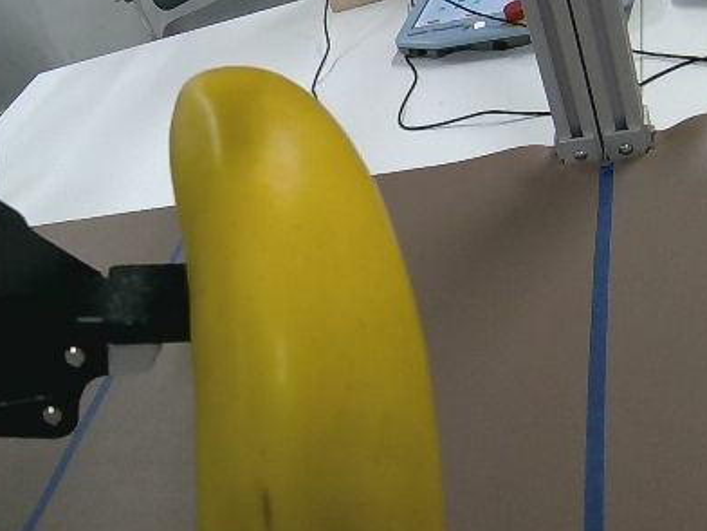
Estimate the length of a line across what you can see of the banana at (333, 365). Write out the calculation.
True size ≈ 4.1 cm
Edges: (197, 374), (426, 360)
Size in pixels = √((426 - 197)² + (374 - 360)²) = 229 px
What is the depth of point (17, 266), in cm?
19.4
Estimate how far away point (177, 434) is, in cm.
63.8
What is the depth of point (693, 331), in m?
0.510
